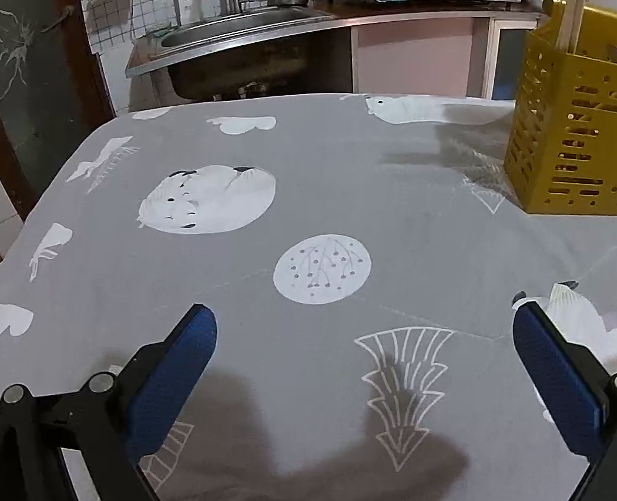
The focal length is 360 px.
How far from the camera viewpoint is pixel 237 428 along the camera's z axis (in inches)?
6.42

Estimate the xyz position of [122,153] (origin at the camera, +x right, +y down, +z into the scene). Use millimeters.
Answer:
(-214, -101, 362)

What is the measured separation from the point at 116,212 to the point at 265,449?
0.235 meters

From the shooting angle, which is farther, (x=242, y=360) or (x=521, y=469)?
(x=242, y=360)

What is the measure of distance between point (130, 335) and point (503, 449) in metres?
0.215

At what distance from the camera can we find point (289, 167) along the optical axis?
31.5 centimetres

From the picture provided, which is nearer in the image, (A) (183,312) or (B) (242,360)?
(B) (242,360)

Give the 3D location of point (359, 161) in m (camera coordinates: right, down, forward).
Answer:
(0.045, -0.078, 0.310)

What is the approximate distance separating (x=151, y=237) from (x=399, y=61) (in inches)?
41.99

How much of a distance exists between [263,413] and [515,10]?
5.136ft

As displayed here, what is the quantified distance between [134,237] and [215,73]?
79.3cm

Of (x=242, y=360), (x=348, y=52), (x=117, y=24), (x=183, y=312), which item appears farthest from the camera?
(x=117, y=24)

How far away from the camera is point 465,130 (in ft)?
1.084

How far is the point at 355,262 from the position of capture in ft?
0.761

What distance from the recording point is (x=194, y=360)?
0.335ft

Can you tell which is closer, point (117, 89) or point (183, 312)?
point (183, 312)

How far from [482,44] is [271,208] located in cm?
127.3

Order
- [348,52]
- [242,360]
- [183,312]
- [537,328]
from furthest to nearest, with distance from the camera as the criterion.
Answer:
1. [348,52]
2. [183,312]
3. [242,360]
4. [537,328]

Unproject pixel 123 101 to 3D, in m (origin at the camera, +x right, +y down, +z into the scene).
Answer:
(-0.776, -0.567, 1.255)

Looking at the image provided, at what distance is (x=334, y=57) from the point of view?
1000mm

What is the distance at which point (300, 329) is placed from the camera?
201 millimetres

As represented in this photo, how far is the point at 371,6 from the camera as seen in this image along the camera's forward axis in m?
0.950

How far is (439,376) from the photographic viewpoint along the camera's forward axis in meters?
0.170
